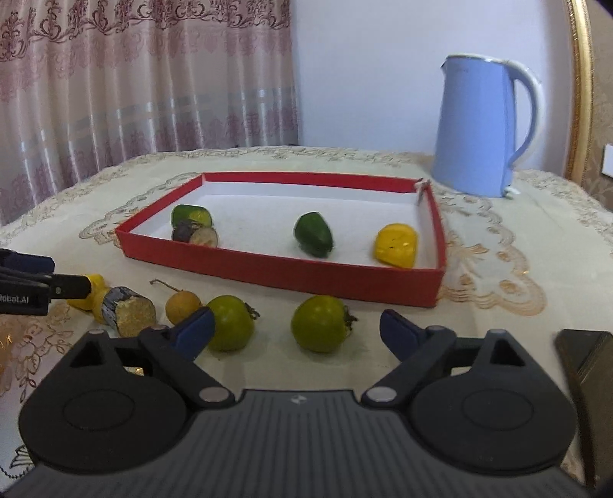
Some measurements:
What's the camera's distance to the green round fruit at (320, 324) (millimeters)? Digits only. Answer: 157
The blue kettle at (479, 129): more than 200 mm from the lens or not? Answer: yes
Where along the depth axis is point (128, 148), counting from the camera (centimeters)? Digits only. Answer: 92.8
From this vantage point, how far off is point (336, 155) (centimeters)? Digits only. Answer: 59.1
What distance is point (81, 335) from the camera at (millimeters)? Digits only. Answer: 173
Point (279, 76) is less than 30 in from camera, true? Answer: no
